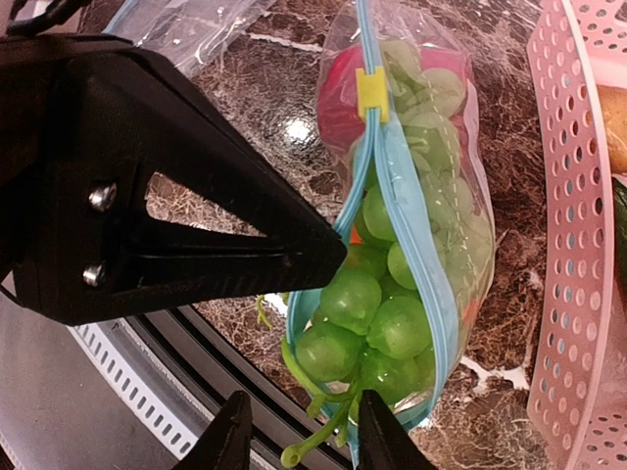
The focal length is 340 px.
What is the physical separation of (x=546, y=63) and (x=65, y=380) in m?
0.498

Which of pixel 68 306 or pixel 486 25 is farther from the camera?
pixel 486 25

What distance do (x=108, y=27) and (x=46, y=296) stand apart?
14.11 inches

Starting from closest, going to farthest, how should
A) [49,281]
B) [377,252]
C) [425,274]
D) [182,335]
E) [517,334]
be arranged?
[49,281]
[425,274]
[377,252]
[517,334]
[182,335]

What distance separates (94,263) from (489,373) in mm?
225

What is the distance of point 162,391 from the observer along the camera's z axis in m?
0.239

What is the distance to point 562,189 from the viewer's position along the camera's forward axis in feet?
0.502

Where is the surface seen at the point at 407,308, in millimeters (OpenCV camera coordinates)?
(29, 21, 91)

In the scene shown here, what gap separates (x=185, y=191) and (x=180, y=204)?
0.010m

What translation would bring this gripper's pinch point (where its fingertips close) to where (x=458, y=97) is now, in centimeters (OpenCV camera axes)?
(5.1, -9.9, 0.5)

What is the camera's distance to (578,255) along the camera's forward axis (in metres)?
0.134

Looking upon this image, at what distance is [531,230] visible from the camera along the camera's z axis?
0.185 metres

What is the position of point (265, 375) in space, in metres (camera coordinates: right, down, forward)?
(-0.027, 0.098, 0.221)

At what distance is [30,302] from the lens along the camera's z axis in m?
0.064

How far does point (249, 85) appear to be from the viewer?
236 mm

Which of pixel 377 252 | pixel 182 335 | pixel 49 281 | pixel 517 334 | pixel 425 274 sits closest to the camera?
pixel 49 281

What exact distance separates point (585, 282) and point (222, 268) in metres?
0.165

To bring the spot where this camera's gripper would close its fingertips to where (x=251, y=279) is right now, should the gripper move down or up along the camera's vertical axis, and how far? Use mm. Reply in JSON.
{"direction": "up", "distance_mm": 41}

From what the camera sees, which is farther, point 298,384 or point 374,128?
point 298,384

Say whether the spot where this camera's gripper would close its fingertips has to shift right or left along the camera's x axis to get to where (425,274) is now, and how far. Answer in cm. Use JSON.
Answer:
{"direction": "right", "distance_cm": 3.1}

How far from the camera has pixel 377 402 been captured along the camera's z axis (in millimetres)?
78

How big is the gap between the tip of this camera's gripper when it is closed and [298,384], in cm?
13.2

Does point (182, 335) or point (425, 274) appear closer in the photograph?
point (425, 274)

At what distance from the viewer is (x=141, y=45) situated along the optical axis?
26.4cm

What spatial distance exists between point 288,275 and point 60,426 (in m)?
0.396

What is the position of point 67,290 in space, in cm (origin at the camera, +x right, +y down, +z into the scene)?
(-5.5, 1.3, 6.4)

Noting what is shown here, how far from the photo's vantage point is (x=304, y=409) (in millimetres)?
214
